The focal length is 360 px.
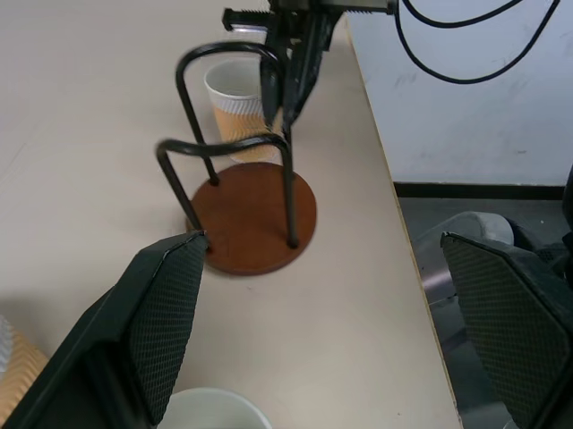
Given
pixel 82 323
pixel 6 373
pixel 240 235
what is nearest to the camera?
pixel 82 323

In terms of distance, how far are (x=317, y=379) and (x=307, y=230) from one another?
0.393 ft

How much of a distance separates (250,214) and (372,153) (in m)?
0.16

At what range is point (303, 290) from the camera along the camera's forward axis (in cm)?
28.1

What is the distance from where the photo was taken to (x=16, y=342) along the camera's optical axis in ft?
0.61

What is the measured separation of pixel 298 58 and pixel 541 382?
204mm

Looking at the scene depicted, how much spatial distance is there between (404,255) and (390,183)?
8.3cm

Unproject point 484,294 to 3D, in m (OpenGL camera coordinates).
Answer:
(0.046, -0.018, -0.082)

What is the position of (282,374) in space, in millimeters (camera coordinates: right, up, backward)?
(-4, -111, -246)

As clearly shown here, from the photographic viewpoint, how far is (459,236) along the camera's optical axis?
96mm

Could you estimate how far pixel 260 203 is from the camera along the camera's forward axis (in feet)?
1.07

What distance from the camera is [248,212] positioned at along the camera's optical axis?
1.046ft

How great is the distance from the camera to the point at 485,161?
115.0cm

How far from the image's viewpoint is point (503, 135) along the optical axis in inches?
41.43

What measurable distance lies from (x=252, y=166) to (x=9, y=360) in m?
0.24

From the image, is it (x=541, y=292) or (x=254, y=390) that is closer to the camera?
(x=541, y=292)

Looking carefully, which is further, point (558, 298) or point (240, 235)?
point (240, 235)

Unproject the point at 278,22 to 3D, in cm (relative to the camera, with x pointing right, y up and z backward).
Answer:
(-0.5, 12.0, -21.7)

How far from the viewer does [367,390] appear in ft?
0.80

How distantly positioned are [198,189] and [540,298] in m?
0.30

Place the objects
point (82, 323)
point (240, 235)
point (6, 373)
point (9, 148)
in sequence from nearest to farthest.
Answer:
1. point (82, 323)
2. point (6, 373)
3. point (240, 235)
4. point (9, 148)

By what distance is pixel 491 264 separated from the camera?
3.13 inches

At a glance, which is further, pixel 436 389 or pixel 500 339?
pixel 436 389
